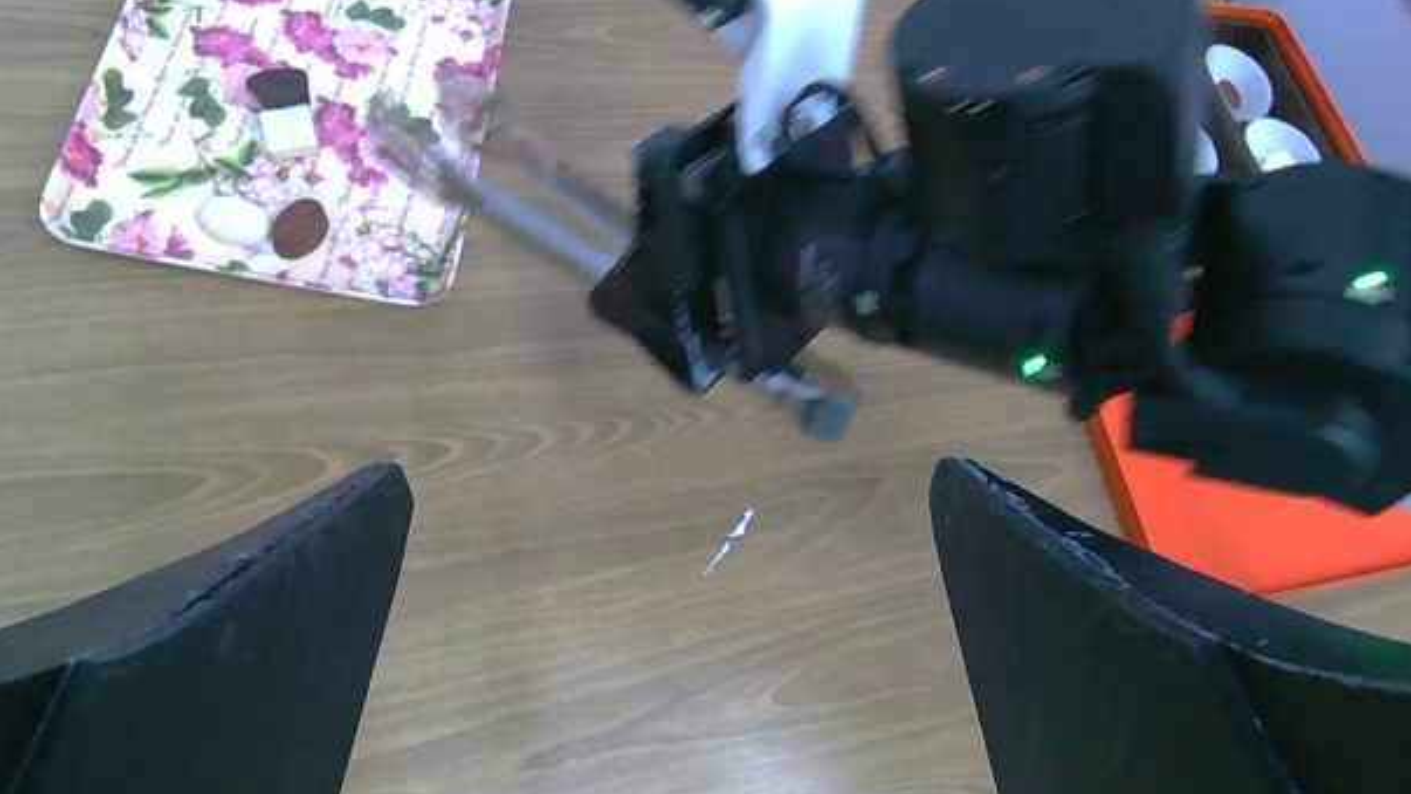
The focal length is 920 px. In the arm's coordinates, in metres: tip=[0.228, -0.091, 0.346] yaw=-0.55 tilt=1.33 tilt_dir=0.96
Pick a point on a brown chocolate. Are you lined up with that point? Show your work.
Brown chocolate: pixel (303, 226)
Spot straight below the gripper: (497, 693)
Offset right in the picture ≈ -0.128 m
Offset up in the picture ≈ 0.241 m
Picture right, in the arm's axes = (cos(yaw), sin(yaw)) = (cos(-0.55), sin(-0.55)) = (0.853, -0.523)
Picture up, in the arm's axes = (-sin(yaw), cos(yaw)) = (0.523, 0.853)
Move = offset right * picture right + offset up * picture up = -0.128 * (0.853, -0.523) + 0.241 * (0.523, 0.853) = (0.017, 0.273) m
Target = tip + move = (0.228, -0.091) + (0.017, 0.273) = (0.245, 0.182) m
Distance to move = sqrt(0.017^2 + 0.273^2) = 0.274 m
Lined up (within 0.02 m)? 0.274 >= 0.02, so no
